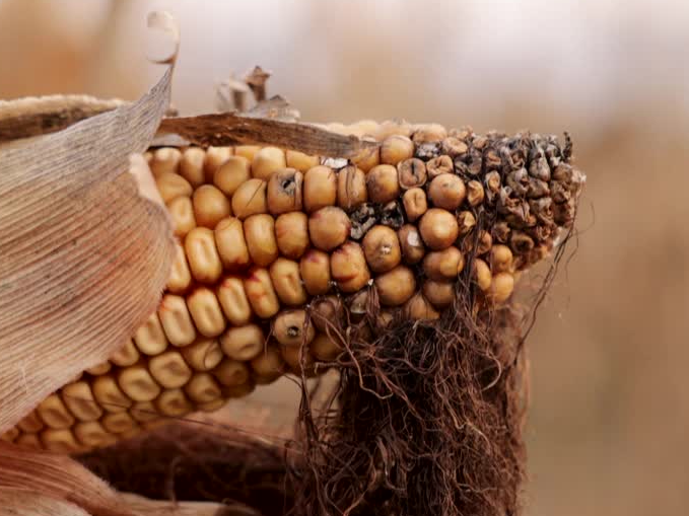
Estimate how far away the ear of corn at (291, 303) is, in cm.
57.1
